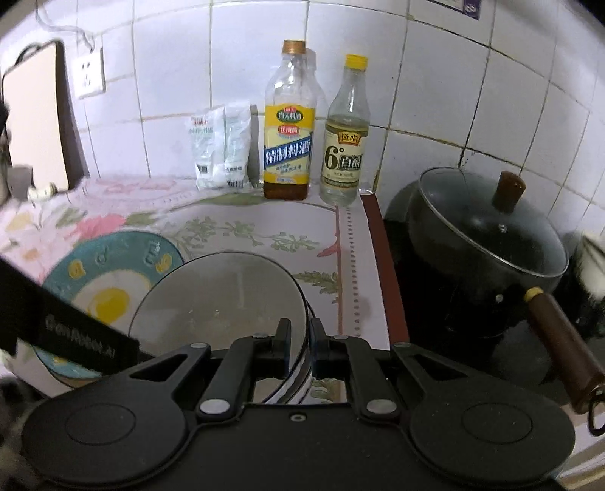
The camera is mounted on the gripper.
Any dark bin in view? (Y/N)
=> N
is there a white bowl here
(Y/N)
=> Y
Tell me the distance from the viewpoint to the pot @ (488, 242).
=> approximately 24.4cm
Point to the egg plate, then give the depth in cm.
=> (110, 280), 27.9cm
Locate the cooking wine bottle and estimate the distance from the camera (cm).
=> (289, 125), 37.6cm
